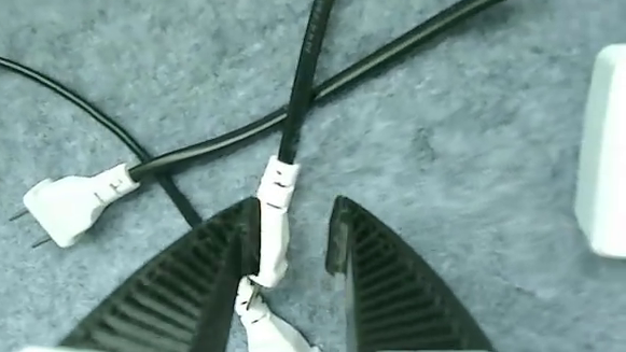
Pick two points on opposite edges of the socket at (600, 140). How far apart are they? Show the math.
True size ~ 4.8 cm
Edges: (600, 51), (600, 255)
Apparent size = 255 - 51 = 204 px
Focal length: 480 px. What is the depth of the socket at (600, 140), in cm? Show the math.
Distance from the camera = focal length * true size / apparent size = 480 * 4.8 / 204 = 11.3 cm
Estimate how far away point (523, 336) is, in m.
0.143
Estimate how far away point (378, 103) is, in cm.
13.5
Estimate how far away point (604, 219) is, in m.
0.110
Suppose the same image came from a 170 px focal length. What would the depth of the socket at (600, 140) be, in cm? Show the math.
Distance from the camera = focal length * true size / apparent size = 170 * 4.8 / 204 = 4.0 cm
